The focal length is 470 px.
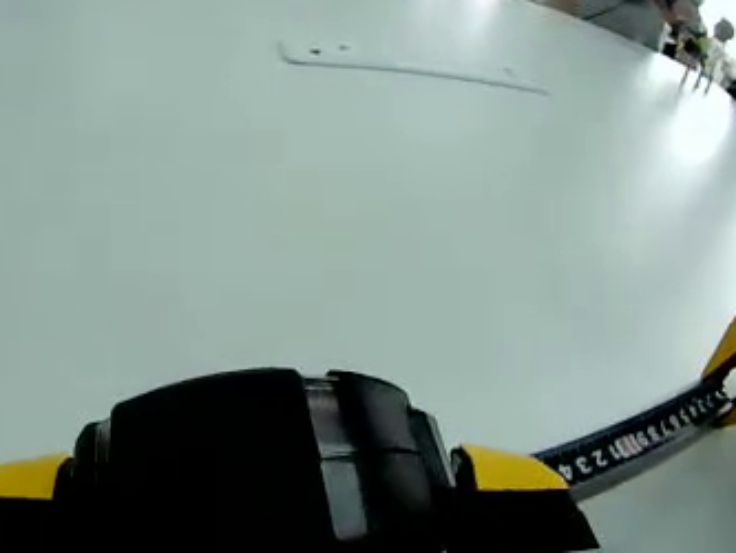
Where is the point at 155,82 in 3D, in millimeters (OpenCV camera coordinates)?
(-160, -150, 311)

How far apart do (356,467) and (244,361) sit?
0.12 meters

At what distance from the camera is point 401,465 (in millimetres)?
77

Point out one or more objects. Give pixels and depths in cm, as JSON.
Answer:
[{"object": "tape measure", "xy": [224, 527], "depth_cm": 6.2}]

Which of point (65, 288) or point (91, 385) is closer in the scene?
point (91, 385)

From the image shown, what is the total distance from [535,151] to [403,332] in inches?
9.63

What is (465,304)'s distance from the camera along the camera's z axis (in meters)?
0.23

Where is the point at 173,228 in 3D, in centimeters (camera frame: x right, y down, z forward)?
(-9.5, -2.3, 21.5)

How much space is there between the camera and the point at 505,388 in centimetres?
20.1

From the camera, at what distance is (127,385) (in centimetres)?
15.6

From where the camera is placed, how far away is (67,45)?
339 millimetres

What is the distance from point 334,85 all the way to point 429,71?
5.03 inches

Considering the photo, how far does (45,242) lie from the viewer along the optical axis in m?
0.19

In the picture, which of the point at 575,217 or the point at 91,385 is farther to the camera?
the point at 575,217

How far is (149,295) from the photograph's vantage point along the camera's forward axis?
0.610 ft

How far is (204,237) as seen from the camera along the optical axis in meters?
0.22

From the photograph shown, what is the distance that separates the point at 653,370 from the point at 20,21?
68.0cm

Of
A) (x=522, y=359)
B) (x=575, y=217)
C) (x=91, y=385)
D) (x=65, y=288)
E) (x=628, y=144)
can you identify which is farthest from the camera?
(x=628, y=144)
